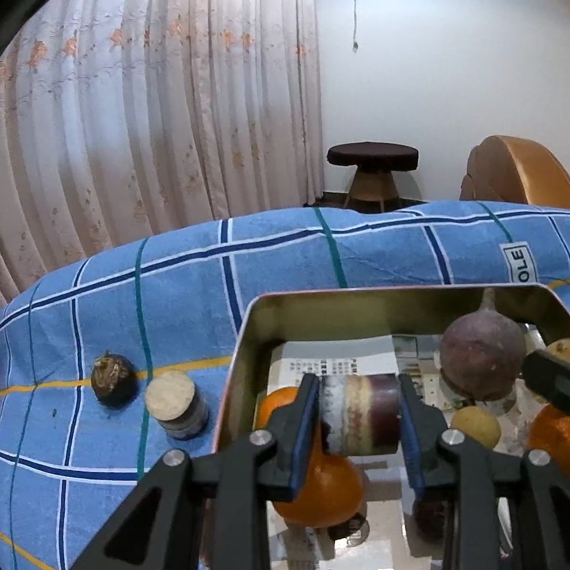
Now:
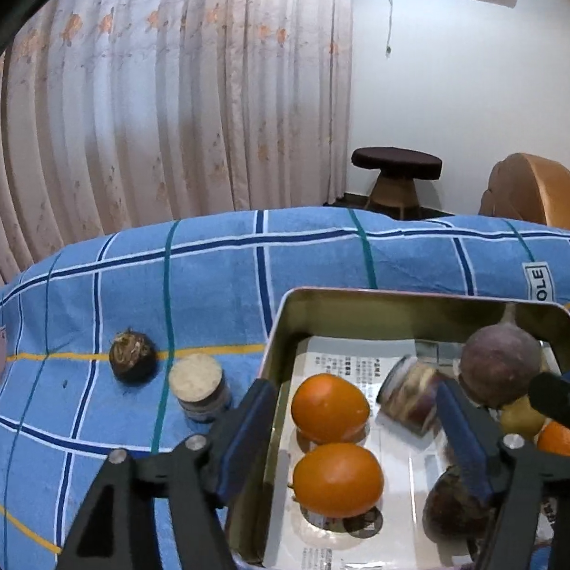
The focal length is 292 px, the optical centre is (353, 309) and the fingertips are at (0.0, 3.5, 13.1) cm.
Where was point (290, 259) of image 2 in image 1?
[257, 265]
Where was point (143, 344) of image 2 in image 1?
[121, 366]
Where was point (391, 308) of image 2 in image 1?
[364, 305]
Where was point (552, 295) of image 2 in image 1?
[535, 275]
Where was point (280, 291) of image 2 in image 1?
[247, 299]
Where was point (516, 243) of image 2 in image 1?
[492, 225]
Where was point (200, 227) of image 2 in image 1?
[167, 243]
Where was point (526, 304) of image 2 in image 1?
[506, 287]
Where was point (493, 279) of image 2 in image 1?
[469, 264]
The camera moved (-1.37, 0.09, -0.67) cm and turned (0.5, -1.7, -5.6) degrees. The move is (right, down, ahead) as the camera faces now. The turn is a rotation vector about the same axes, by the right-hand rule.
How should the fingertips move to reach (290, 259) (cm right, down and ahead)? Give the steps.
In image 1: (257, 265)
Lens distortion: too large to triangulate
Estimated depth ≈ 20.4 cm
Right of the camera = (x - centre x) · depth / focal length = (290 - 353) · 20.4 / 292 = -4.4 cm
Down from the camera = (y - centre y) · depth / focal length = (259 - 309) · 20.4 / 292 = -3.5 cm
Offset = (right, down, depth) - fingertips = (-4.4, -3.5, 20.4) - (0.0, 3.5, 13.1) = (-4.4, -7.0, 7.3) cm
If I closed now, would that point be between the fingertips? no
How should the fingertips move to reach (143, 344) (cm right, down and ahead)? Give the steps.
In image 1: (121, 366)
Lens distortion: too large to triangulate
Estimated depth ≈ 16.2 cm
Right of the camera ≈ -14.6 cm
Down from the camera ≈ 2.4 cm
Offset = (right, down, depth) - fingertips = (-14.6, 2.4, 16.2) - (0.0, 3.5, 13.1) = (-14.6, -1.1, 3.1) cm
If I closed now, would that point be between the fingertips? no
